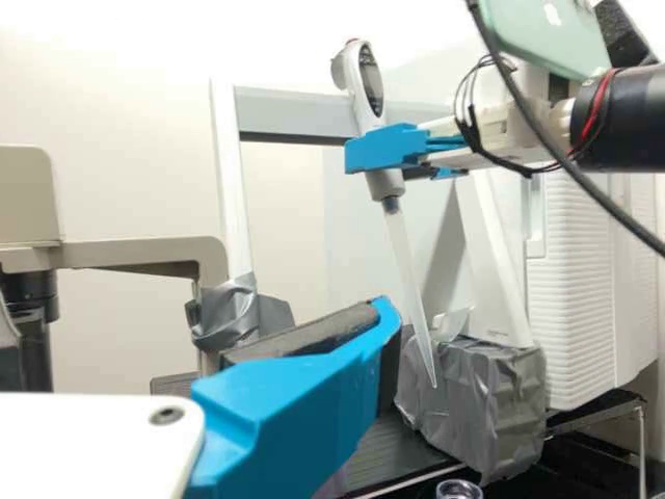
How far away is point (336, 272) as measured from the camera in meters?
0.753

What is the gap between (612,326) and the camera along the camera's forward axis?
0.554 meters

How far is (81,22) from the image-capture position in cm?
98.2

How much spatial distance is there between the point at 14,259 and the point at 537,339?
1.597ft

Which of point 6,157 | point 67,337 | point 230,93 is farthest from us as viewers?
point 67,337

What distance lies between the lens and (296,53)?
1.145 m

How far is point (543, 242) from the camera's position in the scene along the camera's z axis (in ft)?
1.624

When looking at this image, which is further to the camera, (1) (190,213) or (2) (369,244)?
(1) (190,213)

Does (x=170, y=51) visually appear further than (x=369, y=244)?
Yes

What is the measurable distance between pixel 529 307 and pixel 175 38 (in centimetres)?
96.4

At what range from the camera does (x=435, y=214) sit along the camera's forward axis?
0.588 m

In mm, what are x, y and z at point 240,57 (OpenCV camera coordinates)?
(-221, -462, 1097)

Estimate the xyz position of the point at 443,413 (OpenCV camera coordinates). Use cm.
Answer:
(11.7, 17.4, 48.5)

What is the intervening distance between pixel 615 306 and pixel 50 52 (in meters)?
1.121

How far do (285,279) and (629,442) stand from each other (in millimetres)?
719

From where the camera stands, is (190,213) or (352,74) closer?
(352,74)

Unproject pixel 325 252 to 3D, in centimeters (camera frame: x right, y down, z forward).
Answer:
(-1.2, 0.4, 77.2)

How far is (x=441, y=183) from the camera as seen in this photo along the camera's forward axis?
22.71 inches

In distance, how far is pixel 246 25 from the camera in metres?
1.109

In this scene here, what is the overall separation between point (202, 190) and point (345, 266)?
0.480m

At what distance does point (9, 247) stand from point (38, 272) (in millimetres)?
24

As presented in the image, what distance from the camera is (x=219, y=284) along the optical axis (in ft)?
1.206

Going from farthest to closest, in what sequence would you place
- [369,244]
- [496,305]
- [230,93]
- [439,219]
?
[369,244], [439,219], [496,305], [230,93]
